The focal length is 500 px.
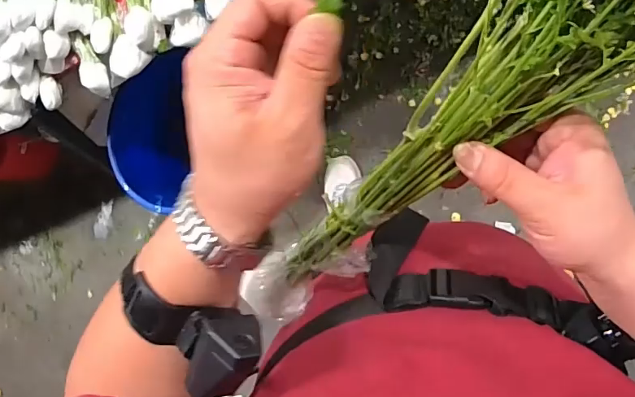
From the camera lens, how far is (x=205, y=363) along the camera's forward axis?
10.95 inches

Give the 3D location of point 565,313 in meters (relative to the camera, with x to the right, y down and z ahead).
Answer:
(0.182, 0.092, 0.338)

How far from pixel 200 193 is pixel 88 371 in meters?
0.164

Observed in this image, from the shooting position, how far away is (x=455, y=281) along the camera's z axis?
0.340m

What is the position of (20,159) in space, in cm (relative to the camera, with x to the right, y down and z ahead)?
(-108.1, -9.8, 158.4)

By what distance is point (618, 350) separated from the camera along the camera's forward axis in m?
0.300

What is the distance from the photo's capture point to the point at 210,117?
22.8 centimetres

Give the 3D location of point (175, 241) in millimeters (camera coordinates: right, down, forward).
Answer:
(-80, 25, 273)

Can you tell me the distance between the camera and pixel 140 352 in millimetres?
291

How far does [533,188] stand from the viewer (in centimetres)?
25.7

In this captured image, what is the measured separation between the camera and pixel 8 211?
1777mm

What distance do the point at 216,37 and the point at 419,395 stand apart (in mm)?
220

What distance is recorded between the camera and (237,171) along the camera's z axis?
237mm

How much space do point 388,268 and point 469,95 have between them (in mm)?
154

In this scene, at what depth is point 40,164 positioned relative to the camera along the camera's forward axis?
160.9 cm
